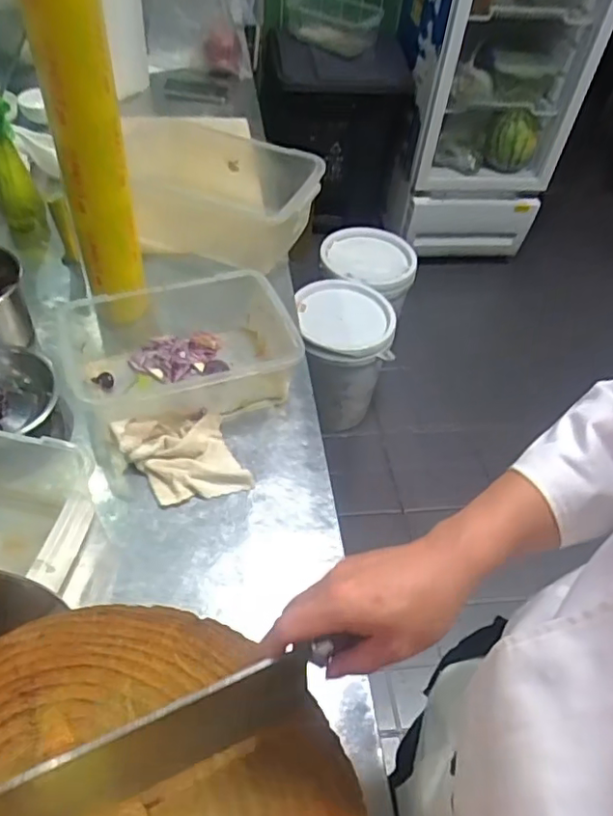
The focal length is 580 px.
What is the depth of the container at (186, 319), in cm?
85.2
